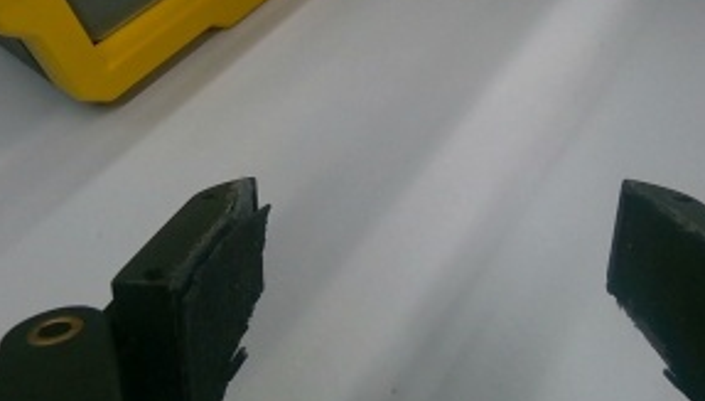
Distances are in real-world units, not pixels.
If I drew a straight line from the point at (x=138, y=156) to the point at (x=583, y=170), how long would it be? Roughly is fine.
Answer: About 19 centimeters.
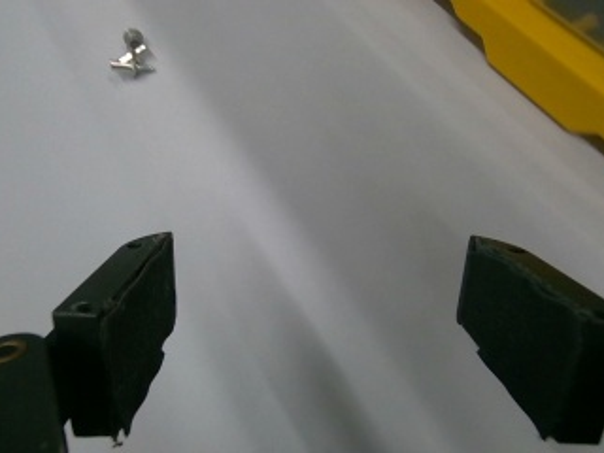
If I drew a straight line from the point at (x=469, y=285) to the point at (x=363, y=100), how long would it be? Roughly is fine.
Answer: About 12 centimeters.
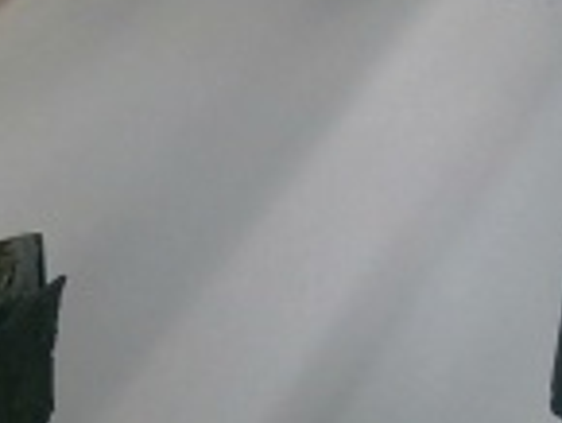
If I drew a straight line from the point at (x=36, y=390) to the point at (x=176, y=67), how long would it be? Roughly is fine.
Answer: About 17 centimeters.
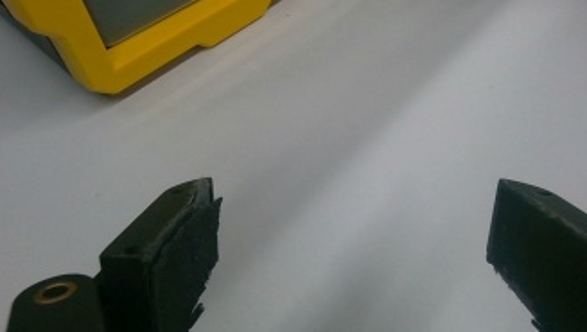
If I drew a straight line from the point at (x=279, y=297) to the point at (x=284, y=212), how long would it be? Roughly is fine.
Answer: About 4 centimeters.
